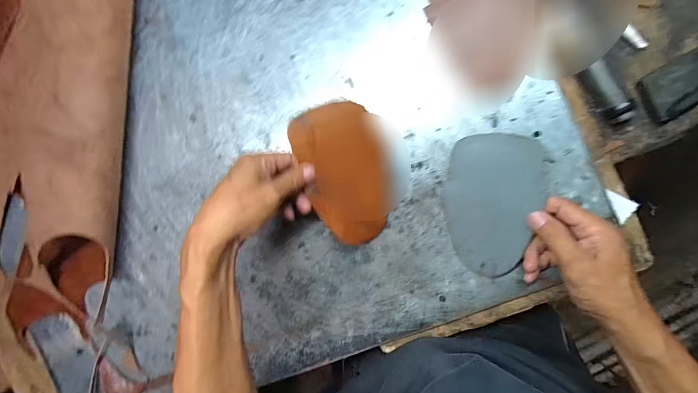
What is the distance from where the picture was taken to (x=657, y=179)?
1157mm

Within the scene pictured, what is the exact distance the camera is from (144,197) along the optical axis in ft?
1.424

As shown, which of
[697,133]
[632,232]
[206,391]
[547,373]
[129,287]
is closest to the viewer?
[206,391]

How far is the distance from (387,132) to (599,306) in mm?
264

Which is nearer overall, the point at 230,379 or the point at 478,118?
the point at 230,379

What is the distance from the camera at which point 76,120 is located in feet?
1.206

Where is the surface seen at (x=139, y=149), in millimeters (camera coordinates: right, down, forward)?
(-269, -60, 422)

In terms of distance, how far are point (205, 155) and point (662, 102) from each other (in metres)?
0.516

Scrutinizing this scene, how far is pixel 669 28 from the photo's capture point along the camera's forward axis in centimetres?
35.8

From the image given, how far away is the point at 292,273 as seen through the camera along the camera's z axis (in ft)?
1.382

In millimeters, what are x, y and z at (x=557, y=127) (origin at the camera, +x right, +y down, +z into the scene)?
(223, -74, 352)

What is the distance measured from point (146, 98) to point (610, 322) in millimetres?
554

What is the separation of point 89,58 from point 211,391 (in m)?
0.378

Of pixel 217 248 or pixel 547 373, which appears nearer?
pixel 217 248

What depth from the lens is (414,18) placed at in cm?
36.7

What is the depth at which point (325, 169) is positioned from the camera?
357mm

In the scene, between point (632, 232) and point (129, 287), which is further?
point (129, 287)

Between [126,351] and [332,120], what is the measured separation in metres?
0.436

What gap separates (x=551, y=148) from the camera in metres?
0.355

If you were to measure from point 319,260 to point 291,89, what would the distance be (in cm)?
21.2

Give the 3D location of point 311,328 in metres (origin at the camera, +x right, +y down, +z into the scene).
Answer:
(-0.048, 0.169, 0.423)

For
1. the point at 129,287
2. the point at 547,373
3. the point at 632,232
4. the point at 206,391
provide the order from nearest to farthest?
the point at 206,391 → the point at 547,373 → the point at 632,232 → the point at 129,287

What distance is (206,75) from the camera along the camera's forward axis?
405mm
